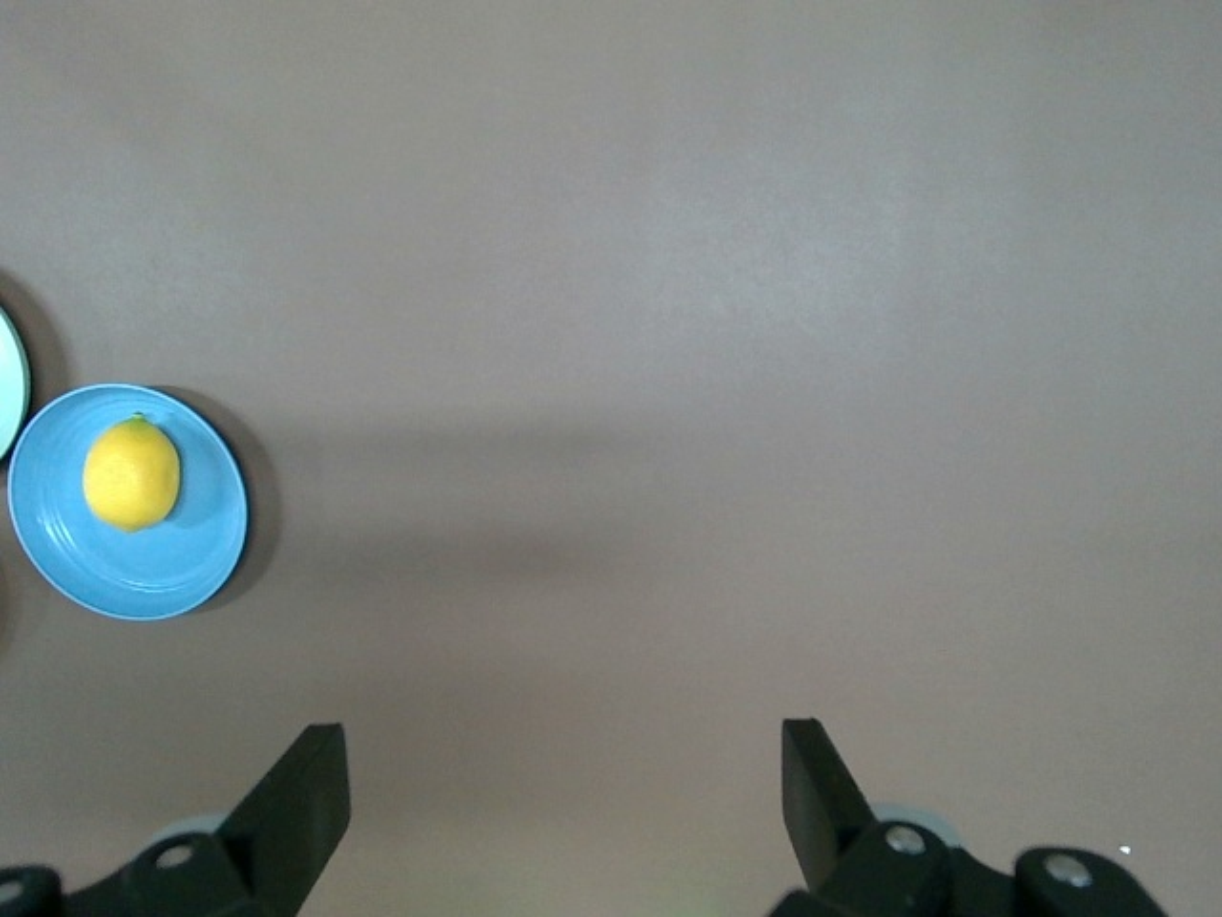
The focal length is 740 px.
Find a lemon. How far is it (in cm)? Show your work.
Pixel: (128, 478)
Endpoints: (95, 513), (169, 439)
Size in pixels = √((169 − 95)² + (513 − 439)²) = 105 px
Real size ≈ 7.7 cm
Depth = focal length × real size / size in pixels = 740 × 7.7 / 105 = 54.3 cm
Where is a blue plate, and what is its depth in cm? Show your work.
Pixel: (159, 572)
Endpoints: (39, 413), (216, 590)
Size in pixels = √((216 − 39)² + (590 − 413)²) = 250 px
Real size ≈ 19.8 cm
Depth = focal length × real size / size in pixels = 740 × 19.8 / 250 = 58.6 cm
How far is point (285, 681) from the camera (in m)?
0.646
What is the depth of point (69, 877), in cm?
68.7
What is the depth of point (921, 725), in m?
0.627
